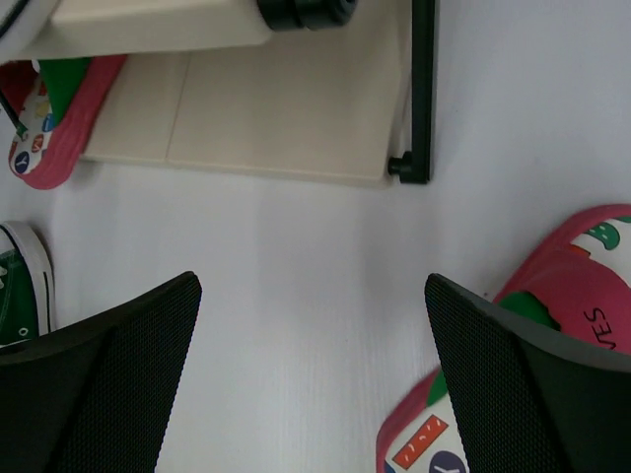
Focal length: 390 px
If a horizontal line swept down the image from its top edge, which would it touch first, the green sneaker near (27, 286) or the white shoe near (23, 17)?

the white shoe

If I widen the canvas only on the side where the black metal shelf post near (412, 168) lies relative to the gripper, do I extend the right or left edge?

right

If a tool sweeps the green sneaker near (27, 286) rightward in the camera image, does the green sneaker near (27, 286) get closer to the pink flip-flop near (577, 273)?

yes

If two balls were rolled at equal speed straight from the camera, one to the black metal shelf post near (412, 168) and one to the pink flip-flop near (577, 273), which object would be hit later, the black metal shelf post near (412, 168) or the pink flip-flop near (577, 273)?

the black metal shelf post

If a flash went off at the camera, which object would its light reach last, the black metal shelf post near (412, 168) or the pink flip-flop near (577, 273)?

the black metal shelf post

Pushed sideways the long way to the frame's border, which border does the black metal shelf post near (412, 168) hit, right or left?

left

